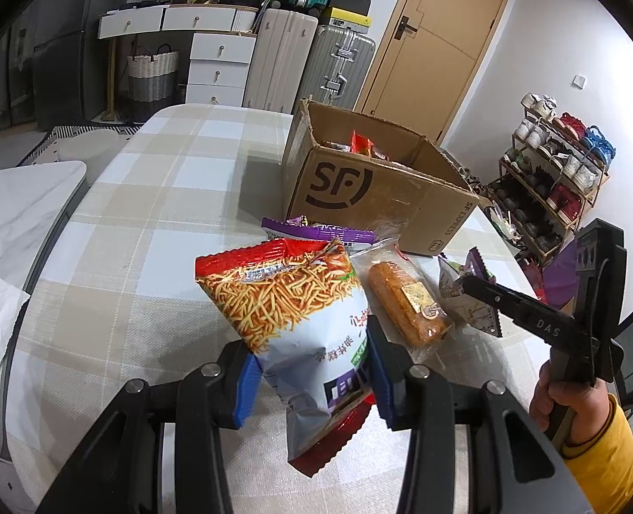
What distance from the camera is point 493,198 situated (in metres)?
1.629

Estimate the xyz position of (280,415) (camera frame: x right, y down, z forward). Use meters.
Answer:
(-0.025, 0.110, 0.160)

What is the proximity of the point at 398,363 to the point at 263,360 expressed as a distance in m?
0.048

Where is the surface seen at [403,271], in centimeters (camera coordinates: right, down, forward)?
(8.2, 1.4, 24.2)

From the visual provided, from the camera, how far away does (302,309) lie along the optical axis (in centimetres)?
9.2

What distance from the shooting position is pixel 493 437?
0.145 ft

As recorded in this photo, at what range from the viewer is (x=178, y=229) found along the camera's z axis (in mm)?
245

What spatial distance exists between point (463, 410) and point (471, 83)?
9.911 feet

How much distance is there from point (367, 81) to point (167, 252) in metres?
2.319

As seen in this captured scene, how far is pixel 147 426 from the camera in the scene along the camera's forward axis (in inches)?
2.08

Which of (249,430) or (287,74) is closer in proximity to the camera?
(249,430)

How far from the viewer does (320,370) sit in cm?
8.8

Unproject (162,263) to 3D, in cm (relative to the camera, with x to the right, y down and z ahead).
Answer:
(-14.0, 0.6, 21.3)

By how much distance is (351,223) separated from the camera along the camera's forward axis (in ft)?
0.860

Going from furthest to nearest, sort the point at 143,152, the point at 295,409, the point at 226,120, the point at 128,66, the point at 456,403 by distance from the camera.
1. the point at 128,66
2. the point at 226,120
3. the point at 143,152
4. the point at 295,409
5. the point at 456,403

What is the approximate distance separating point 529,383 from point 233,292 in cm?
36.4

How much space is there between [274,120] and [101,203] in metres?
0.391

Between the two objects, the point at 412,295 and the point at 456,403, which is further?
the point at 412,295

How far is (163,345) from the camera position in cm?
16.7

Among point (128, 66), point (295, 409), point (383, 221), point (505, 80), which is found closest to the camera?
point (295, 409)

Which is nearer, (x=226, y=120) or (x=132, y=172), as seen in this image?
(x=132, y=172)

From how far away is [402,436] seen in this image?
166 mm
